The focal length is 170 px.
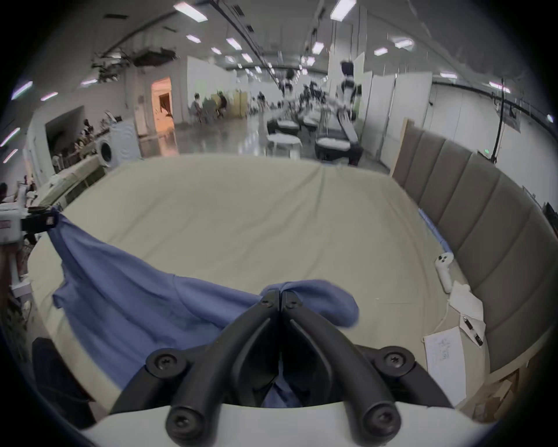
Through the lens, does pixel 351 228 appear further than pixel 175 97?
No

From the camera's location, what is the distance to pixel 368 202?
615mm

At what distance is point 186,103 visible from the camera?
4.895m

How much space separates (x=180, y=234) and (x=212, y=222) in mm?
98

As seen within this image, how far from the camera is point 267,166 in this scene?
2.699 ft

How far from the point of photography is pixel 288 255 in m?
0.377

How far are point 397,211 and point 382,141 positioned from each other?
286.3 cm

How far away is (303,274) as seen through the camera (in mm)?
336

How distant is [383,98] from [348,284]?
12.197 feet

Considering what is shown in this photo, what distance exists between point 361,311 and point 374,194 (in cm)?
58.8

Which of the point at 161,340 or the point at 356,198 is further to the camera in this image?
the point at 356,198

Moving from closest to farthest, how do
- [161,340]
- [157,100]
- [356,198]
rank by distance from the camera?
[161,340]
[356,198]
[157,100]

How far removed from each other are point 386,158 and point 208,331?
10.908ft

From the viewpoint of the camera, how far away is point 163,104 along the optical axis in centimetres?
469.7

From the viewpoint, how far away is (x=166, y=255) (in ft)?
1.094

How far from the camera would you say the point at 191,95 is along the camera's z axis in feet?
15.716

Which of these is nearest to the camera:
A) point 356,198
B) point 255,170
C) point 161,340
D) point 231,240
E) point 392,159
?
point 161,340

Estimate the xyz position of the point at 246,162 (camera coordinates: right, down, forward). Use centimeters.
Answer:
(-17.4, -33.4, 85.5)

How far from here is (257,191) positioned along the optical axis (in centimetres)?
59.4

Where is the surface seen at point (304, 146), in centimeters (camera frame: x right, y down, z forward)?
(56.1, -169.0, 335.5)

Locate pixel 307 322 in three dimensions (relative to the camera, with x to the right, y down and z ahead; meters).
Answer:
(0.015, 0.050, 0.074)

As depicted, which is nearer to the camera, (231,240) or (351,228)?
(231,240)

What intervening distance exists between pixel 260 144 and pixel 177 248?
3480 millimetres
